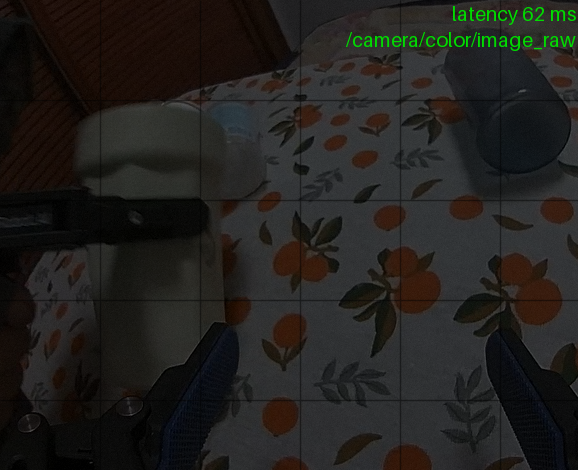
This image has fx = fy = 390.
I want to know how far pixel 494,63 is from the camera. Approximately 19.9 cm.
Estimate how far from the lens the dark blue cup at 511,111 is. Depth: 17.8 cm.
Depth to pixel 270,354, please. Looks like 20.9 cm.
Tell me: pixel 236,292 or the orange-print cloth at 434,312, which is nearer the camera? The orange-print cloth at 434,312, it seems.
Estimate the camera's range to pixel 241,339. Roughly 22.4 cm from the viewpoint.
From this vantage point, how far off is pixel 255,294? Somewhere near 24.2 cm.
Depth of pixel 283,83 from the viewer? Estimated at 44.5 cm.
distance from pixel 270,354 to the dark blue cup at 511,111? Roughly 19.1 cm.
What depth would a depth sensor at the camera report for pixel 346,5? Its depth is about 199.8 cm.
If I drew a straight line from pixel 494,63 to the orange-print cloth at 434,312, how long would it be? Just about 15.9 cm.
